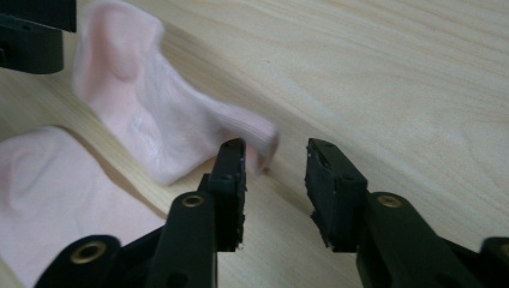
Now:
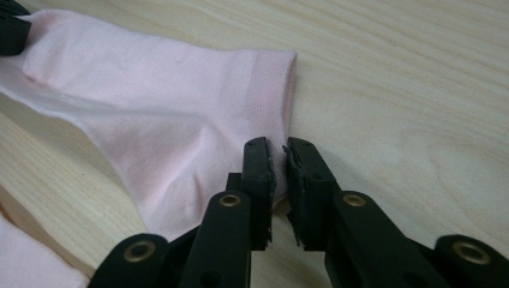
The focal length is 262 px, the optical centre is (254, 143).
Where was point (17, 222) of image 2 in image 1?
[118, 185]
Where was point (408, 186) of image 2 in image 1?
[440, 158]
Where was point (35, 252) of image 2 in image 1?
[134, 207]
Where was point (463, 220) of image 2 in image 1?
[492, 187]
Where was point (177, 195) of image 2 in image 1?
hidden
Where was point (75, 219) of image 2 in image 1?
[160, 183]
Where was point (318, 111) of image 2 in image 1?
[359, 93]
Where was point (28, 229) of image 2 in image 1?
[126, 191]
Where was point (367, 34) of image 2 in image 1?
[407, 20]
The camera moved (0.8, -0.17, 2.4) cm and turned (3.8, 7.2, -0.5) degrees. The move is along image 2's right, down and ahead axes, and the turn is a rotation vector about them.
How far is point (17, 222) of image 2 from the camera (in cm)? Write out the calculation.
In image 1: (118, 185)
Lens distortion: small
Without the rotation = (118, 185) rotated by (-3.8, -7.2, 0.5) degrees = (70, 206)
Parallax in x = 70 - 17 = 53 px
Pixels from centre = 70 - 254 = -184 px
Depth = (focal length * move right - pixels from centre * move ahead) / parallax = (262 * 0.8 - (-184) * 2.4) / 53 = (209.6 - (-441.6)) / 53 = 651.2 / 53 = 12.3 cm
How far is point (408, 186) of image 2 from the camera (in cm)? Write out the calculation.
In image 1: (440, 158)
Lens distortion: small
Without the rotation = (440, 158) rotated by (-3.8, -7.2, 0.5) degrees = (395, 175)
Parallax in x = 395 - 408 = -13 px
Pixels from centre = 395 - 254 = 141 px
Depth = (focal length * move right - pixels from centre * move ahead) / parallax = (262 * 0.8 - 141 * 2.4) / (-13) = (209.6 - 338.4) / (-13) = -128.8 / (-13) = 9.9 cm
